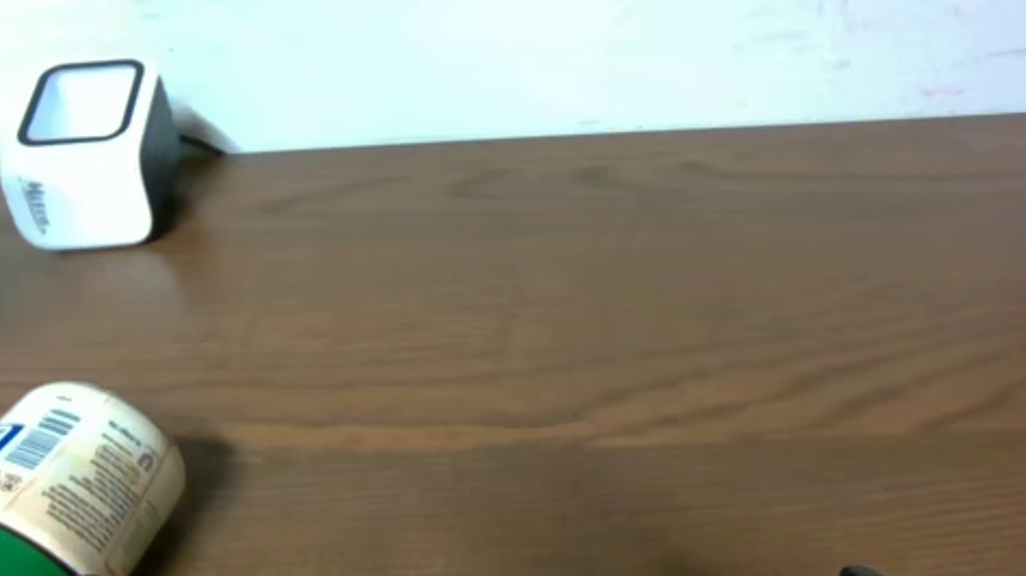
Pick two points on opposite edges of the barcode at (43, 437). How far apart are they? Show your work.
True size ≈ 2.2 cm
Edges: (16, 465), (68, 413)
Size in pixels = √((68 - 16)² + (465 - 413)²) = 74 px
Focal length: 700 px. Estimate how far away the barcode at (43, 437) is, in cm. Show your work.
Distance = focal length · true size / size in pixels = 700 · 2.2 / 74 = 20.8 cm
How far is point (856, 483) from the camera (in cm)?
26.8
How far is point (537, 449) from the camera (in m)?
0.29
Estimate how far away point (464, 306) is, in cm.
37.7
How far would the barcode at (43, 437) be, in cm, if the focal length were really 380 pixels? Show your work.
Distance = focal length · true size / size in pixels = 380 · 2.2 / 74 = 11.3 cm
